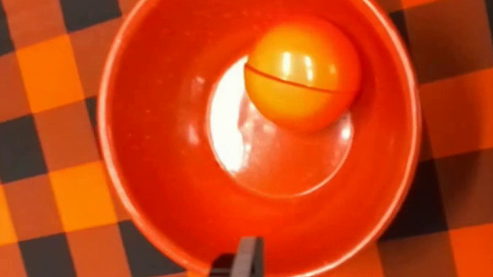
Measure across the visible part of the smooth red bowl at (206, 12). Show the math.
Physical size ~ 16.0 cm
Opposite edges: (100, 91), (419, 136)
Size in the image = sqrt((419 - 100)**2 + (136 - 91)**2) = 322 px
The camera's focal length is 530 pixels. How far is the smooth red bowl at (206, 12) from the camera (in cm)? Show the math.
Depth = focal length * physical size / size in the image = 530 * 16.0 / 322 = 26.3 cm
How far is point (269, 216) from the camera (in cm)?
29.7
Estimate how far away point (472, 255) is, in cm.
28.7
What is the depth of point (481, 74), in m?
0.27
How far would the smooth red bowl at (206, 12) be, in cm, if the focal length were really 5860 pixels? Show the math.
Depth = focal length * physical size / size in the image = 5860 * 16.0 / 322 = 291.2 cm
